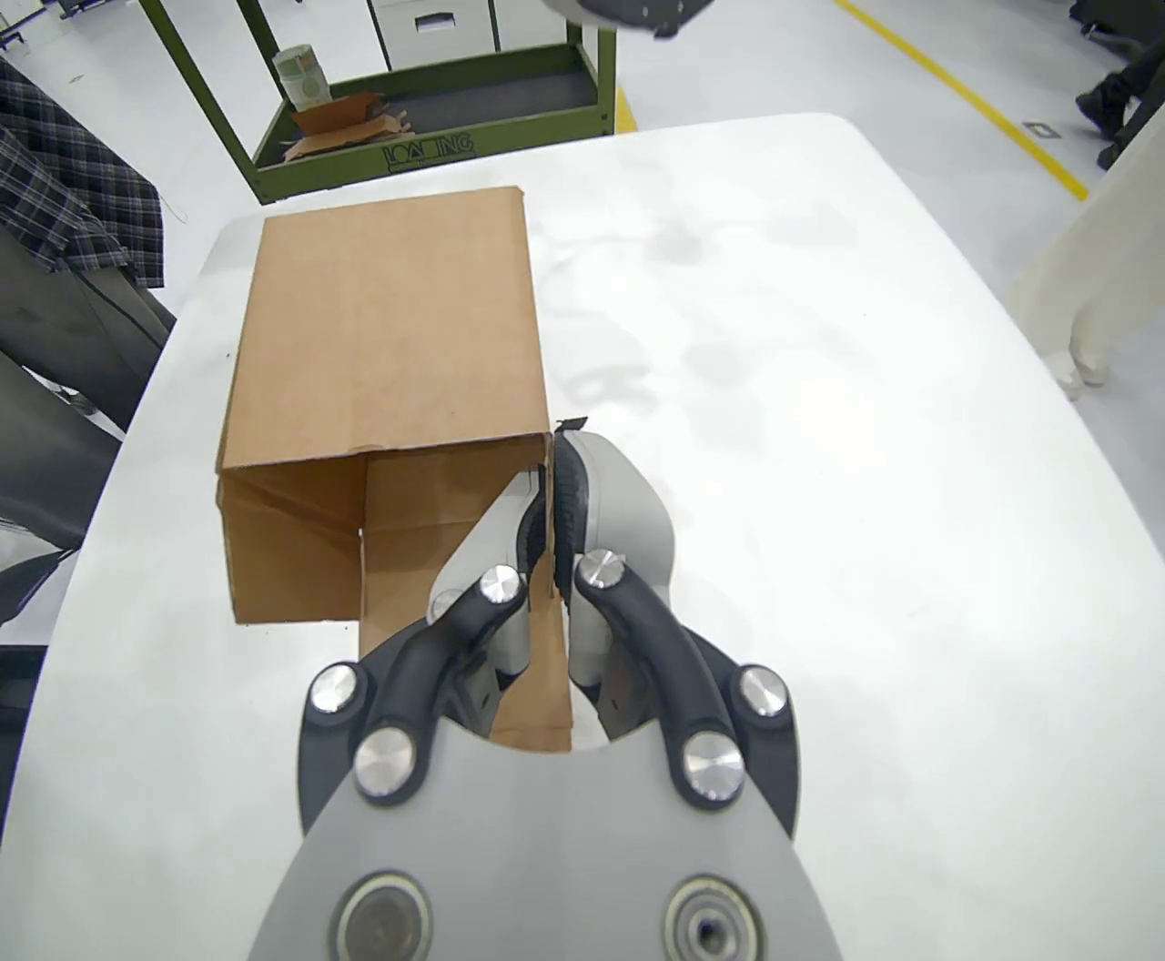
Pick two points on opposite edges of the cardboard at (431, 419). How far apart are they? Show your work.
Real span ≈ 8.2 cm
Opposite edges: (221, 445), (545, 406)
Span in the image = sqrt((545 - 221)^2 + (445 - 406)^2) = 326 px
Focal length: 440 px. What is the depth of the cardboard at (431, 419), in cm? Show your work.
Depth = focal length * real span / span in the image = 440 * 8.2 / 326 = 11.1 cm
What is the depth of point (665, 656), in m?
0.068
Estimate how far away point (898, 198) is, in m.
0.318
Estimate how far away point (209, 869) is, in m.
0.171
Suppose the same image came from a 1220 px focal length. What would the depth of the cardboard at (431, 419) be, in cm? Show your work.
Depth = focal length * real span / span in the image = 1220 * 8.2 / 326 = 30.7 cm
